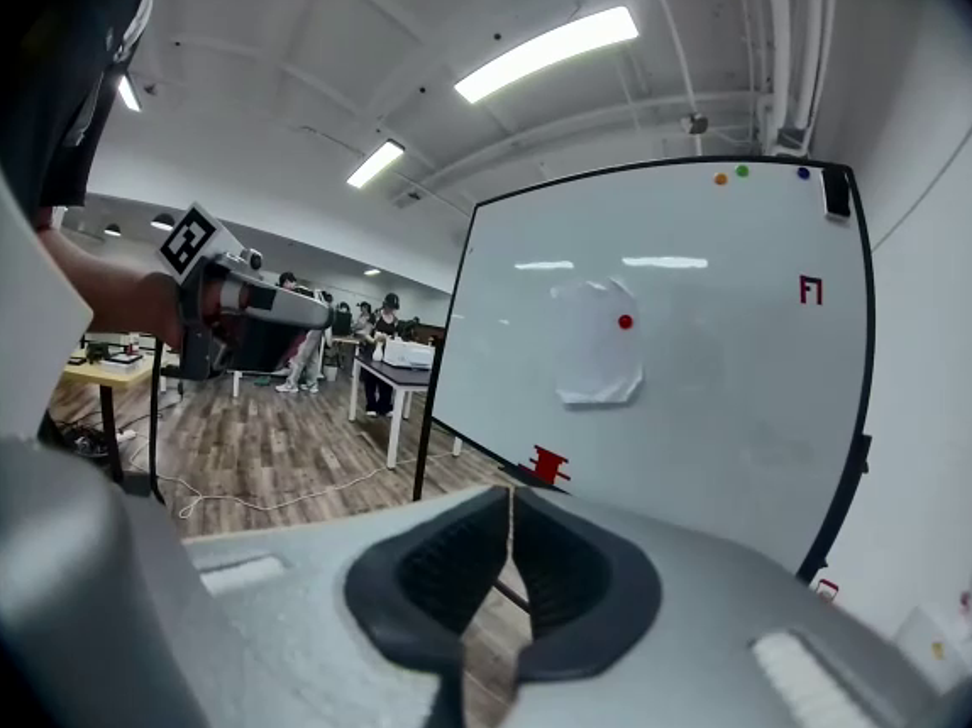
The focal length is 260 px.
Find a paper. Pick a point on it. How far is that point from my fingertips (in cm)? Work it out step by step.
Where the fingertips would meet: pixel (496, 482), depth: about 10.7 cm
Paper: pixel (600, 361), depth: about 58.7 cm
Ahead = object depth - fingertip depth = 58.7 - 10.7 = 48.0 cm
Right of the fingertips: about 21.3 cm
Down from the fingertips: about -5.4 cm
Distance = sqrt(ahead^2 + right^2 + down^2) = sqrt(48.0^2 + 21.3^2 + (-5.4)^2) = 52.8 cm
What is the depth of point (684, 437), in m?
0.46
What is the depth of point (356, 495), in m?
1.52
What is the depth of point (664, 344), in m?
0.50
